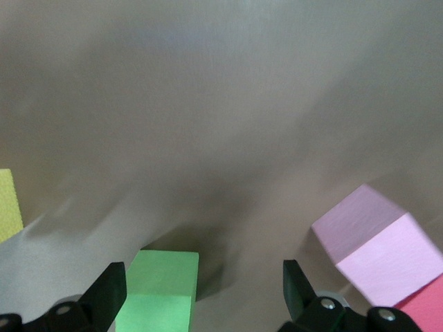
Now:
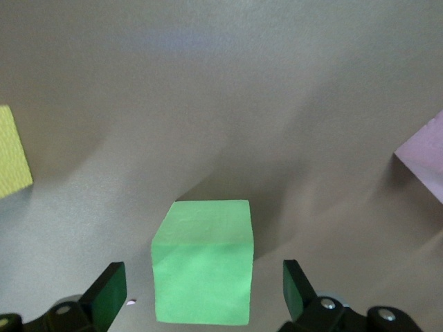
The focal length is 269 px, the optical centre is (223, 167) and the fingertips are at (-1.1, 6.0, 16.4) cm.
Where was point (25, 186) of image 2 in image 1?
[17, 232]
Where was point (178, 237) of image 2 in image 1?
[136, 287]
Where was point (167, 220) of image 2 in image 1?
[131, 270]
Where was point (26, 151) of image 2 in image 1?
[20, 202]
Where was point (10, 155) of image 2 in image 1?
[7, 209]
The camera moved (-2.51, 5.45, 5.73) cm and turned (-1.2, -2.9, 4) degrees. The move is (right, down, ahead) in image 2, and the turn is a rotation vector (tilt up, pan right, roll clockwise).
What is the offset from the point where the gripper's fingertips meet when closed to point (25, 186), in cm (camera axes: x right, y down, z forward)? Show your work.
In image 1: (17, 232)
Lens distortion: small
Without the rotation = (17, 232) rotated by (1.2, 2.9, -4) degrees = (43, 237)
Parallax in y = 237 - 186 = 51 px
Pixels from centre = 237 - 167 = 70 px
Depth = (focal length * move down - pixels from centre * move ahead) / parallax = (269 * 5.45 - 70 * 5.73) / 51 = (1466.05 - 401.1) / 51 = 1064.95 / 51 = 20.9 cm
Right of the camera ~ -15.6 cm
Down from the camera ~ 1.5 cm
Offset = (right, down, depth) - fingertips = (-15.6, 1.5, 20.9) - (-1.1, 6.0, 16.4) = (-14.5, -4.5, 4.5) cm
Would closing now pinch that exact spot? no
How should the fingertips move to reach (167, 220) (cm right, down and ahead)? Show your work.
In image 1: (131, 270)
Lens distortion: small
Without the rotation = (131, 270) rotated by (1.2, 2.9, -4) degrees = (154, 268)
Parallax in y = 268 - 220 = 48 px
Pixels from centre = 268 - 167 = 101 px
Depth = (focal length * move down - pixels from centre * move ahead) / parallax = (269 * 5.45 - 101 * 5.73) / 48 = (1466.05 - 578.73) / 48 = 887.32 / 48 = 18.5 cm
Right of the camera = (x - centre x) * depth / focal length = (167 - 223) * 18.5 / 269 = -3.9 cm
Down from the camera = (y - centre y) * depth / focal length = (220 - 167) * 18.5 / 269 = 3.6 cm
Offset = (right, down, depth) - fingertips = (-3.9, 3.6, 18.5) - (-1.1, 6.0, 16.4) = (-2.8, -2.4, 2.1) cm
Would closing now pinch that exact spot? no
